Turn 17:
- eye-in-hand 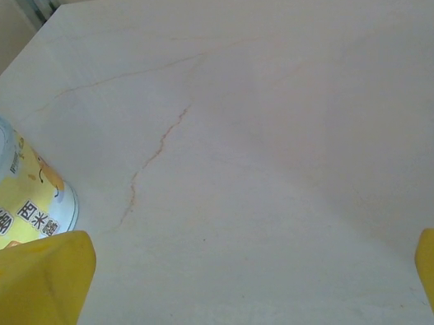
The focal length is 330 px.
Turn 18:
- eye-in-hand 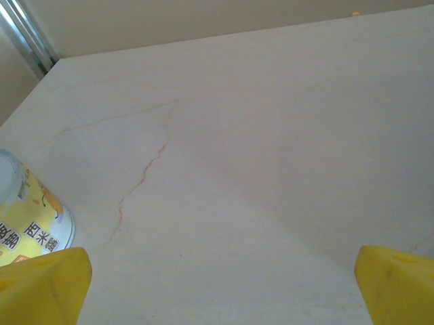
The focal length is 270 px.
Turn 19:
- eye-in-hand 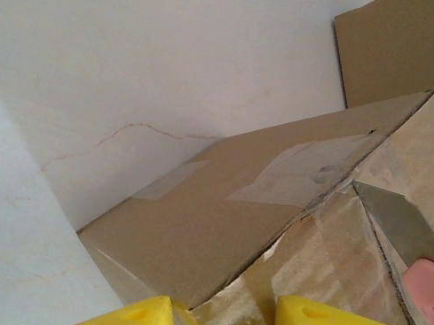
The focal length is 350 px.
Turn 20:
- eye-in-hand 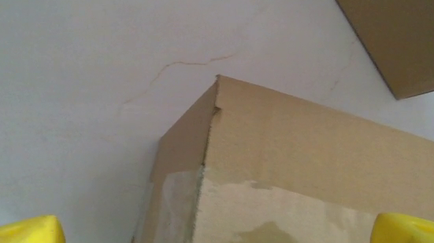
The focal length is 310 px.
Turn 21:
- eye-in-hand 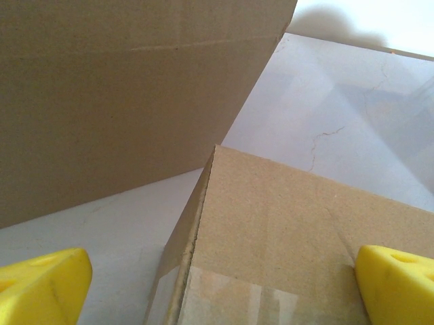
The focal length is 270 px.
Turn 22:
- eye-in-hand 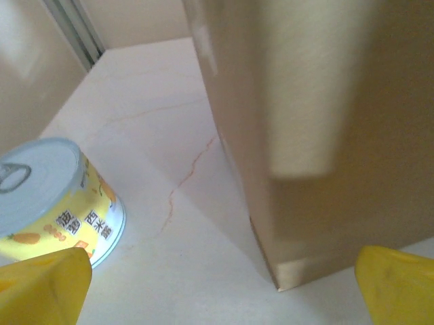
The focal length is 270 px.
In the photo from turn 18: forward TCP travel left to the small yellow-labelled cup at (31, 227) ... 5.4 cm
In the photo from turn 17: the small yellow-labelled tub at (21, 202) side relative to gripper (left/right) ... left
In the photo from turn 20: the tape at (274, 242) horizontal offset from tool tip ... right: 2.1 cm
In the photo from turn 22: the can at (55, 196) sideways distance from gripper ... left: 9.0 cm
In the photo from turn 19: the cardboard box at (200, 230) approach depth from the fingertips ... 3.7 cm
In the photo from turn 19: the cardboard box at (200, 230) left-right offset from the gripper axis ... left: 0.8 cm
